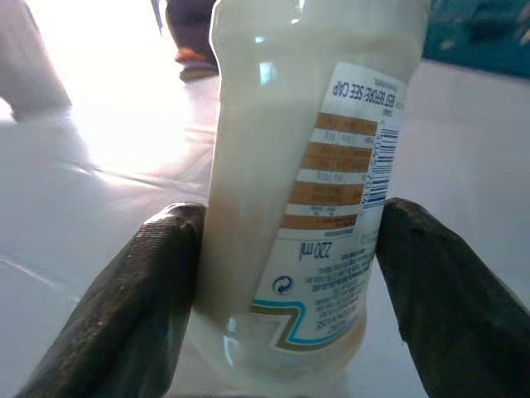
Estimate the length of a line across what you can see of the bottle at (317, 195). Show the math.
Physical span ≈ 4.2 cm
Endpoints: (211, 187), (383, 200)
Span in pixels = √((383 − 211)² + (200 − 187)²) = 172 px
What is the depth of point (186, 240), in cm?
7.7
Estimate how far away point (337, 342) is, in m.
0.087
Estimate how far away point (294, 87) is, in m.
0.071
